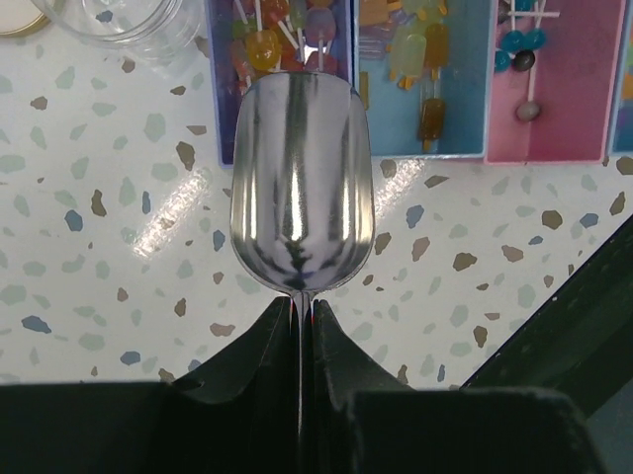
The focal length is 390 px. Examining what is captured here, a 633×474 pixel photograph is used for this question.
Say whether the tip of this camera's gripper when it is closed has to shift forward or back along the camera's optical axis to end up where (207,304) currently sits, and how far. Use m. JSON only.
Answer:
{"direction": "forward", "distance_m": 0.151}

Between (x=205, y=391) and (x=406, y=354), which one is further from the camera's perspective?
(x=406, y=354)

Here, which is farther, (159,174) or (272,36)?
(159,174)

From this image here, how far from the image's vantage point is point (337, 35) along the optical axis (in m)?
0.249

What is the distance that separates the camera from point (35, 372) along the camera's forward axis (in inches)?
11.84

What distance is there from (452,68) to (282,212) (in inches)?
7.50

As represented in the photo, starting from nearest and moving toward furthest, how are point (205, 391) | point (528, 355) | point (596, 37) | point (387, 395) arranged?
point (387, 395)
point (205, 391)
point (596, 37)
point (528, 355)

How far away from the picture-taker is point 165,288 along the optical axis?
0.294 m

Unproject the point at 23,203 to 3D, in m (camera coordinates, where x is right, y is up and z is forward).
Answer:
(-0.214, 0.026, 0.272)

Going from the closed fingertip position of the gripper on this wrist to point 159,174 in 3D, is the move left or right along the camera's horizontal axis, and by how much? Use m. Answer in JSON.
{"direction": "left", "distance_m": 0.109}

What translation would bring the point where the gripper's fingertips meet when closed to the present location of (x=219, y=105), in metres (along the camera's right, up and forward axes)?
(-0.051, 0.102, 0.071)

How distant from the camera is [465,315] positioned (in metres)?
0.319

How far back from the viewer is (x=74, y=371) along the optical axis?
0.994ft

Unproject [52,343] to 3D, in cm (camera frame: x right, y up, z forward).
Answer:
(-21.0, -8.0, 29.6)

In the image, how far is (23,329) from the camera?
0.292 meters

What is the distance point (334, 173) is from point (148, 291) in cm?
20.9

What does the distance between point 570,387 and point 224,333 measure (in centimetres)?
30.3

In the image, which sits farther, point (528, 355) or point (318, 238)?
point (528, 355)

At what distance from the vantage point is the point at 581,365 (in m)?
0.332

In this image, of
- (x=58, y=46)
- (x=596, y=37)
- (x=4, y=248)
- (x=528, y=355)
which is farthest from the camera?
(x=528, y=355)

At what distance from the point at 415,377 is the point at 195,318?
190 millimetres

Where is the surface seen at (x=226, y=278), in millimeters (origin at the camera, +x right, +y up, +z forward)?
(-74, -30, 296)

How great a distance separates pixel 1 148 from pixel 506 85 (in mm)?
357

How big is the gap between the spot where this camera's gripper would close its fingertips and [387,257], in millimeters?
165

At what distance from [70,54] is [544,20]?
322 mm

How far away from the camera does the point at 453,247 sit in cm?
30.5

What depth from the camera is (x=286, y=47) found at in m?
0.245
